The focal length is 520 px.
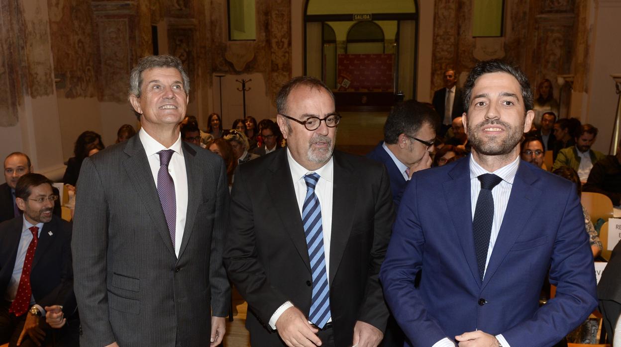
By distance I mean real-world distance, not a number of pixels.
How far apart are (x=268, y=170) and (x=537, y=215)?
1070 mm

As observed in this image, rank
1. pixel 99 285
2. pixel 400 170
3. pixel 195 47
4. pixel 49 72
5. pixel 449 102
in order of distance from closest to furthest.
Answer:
pixel 99 285 < pixel 400 170 < pixel 49 72 < pixel 449 102 < pixel 195 47

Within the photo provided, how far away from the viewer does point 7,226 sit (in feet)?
12.2

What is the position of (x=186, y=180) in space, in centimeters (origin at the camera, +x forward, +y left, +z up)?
(227, 54, -3)

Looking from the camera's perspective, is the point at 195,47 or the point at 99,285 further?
the point at 195,47

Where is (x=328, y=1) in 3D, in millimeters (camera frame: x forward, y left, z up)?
(22078, -771, 7294)

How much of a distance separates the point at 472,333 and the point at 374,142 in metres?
11.5

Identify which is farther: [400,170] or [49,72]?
[49,72]

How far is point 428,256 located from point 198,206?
0.98 m

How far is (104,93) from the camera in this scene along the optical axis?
414 inches

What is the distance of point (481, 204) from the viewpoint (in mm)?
1853

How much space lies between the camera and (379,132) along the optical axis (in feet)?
47.6

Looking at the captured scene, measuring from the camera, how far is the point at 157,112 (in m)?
2.17

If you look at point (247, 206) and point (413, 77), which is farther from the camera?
point (413, 77)

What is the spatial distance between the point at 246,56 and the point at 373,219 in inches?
515

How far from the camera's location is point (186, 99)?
2.30 meters

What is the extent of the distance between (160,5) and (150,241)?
41.0 ft

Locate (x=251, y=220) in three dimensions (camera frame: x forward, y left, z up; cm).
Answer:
(216, 24, -20)

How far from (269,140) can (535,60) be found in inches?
319

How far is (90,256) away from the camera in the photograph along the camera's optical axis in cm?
208

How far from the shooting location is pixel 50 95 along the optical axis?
23.0ft

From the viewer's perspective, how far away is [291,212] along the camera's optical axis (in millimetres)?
2133

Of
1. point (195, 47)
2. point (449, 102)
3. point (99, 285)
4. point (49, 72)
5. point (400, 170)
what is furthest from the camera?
point (195, 47)
